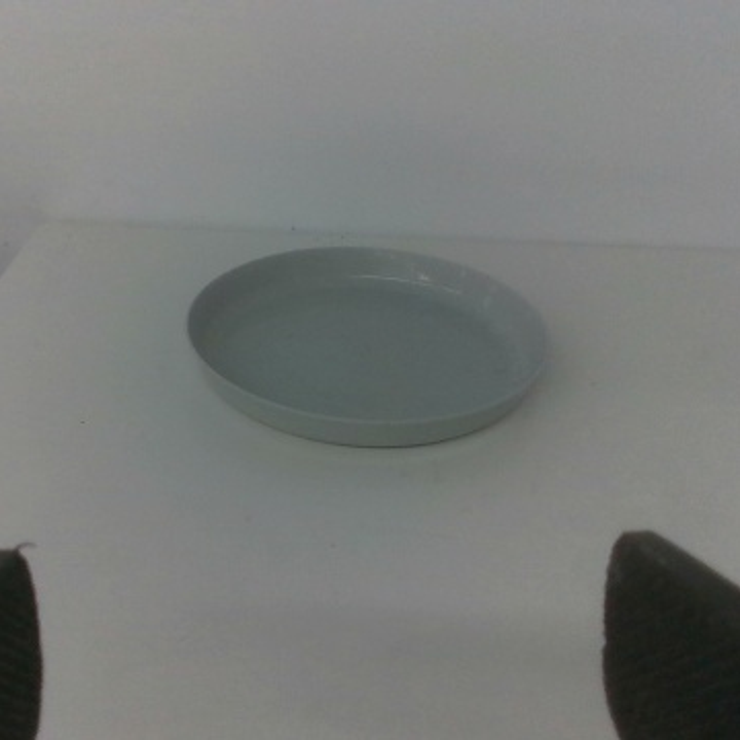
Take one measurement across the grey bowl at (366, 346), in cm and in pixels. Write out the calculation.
Real size ≈ 17.6 cm
Opposite edges: (194, 346), (545, 346)
Apparent size = 545 − 194 = 351 px
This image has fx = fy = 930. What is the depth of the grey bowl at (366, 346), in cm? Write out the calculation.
Distance = focal length × real size / apparent size = 930 × 17.6 / 351 = 46.6 cm
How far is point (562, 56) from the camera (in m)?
0.55
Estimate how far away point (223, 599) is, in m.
0.33
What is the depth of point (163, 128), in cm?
58.7
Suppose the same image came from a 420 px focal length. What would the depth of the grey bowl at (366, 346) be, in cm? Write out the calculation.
Distance = focal length × real size / apparent size = 420 × 17.6 / 351 = 21.1 cm
